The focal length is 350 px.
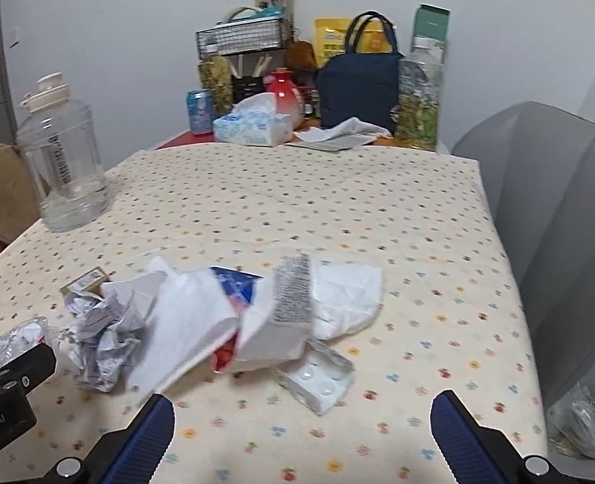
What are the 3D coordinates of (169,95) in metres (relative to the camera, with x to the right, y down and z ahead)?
(-0.444, -0.533, 1.107)

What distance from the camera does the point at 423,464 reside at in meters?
0.156

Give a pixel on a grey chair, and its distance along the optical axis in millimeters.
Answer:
[581,226], 438 millimeters

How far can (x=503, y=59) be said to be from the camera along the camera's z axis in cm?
82.2

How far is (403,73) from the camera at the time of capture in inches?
23.51

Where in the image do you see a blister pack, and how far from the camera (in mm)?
(318, 380), 211 mm

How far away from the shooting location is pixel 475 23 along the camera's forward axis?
79.3cm

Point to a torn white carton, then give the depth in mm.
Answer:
(278, 317), 186 mm

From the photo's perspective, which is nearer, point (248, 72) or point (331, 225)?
point (331, 225)

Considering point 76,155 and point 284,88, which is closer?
point 76,155

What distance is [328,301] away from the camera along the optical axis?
24.7 cm

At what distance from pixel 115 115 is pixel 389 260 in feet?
4.235

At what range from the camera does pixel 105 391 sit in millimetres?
203

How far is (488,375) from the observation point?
0.672 feet

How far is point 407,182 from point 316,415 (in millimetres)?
391

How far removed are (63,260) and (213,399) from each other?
0.292 m

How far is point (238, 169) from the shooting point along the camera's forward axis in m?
0.558

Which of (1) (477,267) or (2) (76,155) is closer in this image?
(1) (477,267)

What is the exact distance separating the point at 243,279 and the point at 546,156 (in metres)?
0.595

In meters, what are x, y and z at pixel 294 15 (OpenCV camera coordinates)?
(-0.009, -0.706, 0.921)
